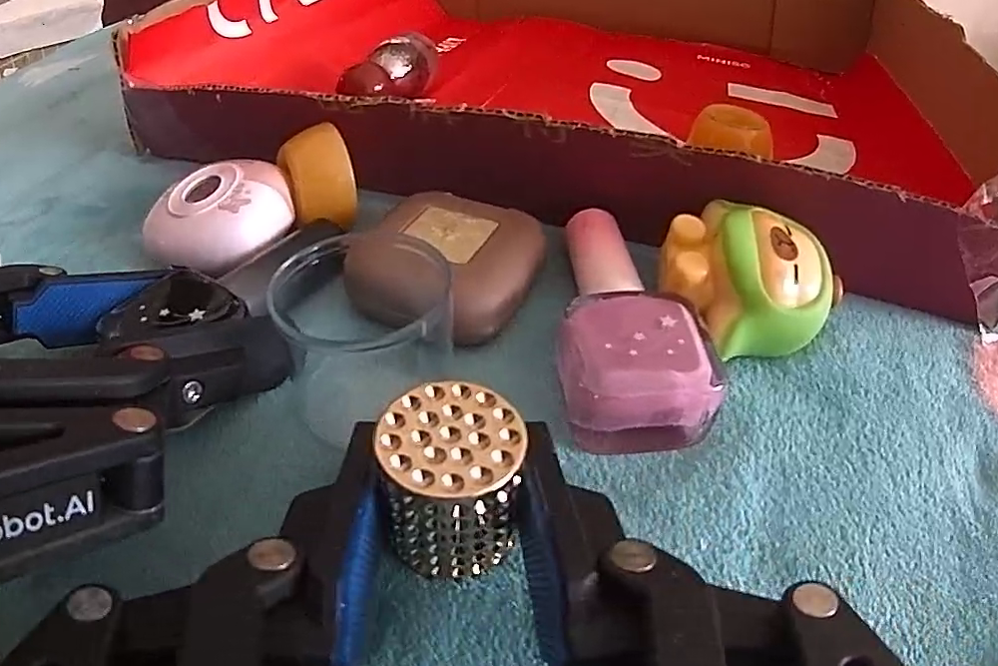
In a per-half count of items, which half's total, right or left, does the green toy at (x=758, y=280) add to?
Right

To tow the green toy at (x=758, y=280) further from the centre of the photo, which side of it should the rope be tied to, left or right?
Right

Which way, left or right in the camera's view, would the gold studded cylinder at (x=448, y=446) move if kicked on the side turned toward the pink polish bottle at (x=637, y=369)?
Left

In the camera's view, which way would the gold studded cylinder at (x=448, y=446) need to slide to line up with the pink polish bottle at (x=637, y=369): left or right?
Right

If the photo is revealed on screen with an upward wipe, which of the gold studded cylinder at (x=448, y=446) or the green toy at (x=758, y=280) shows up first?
The gold studded cylinder

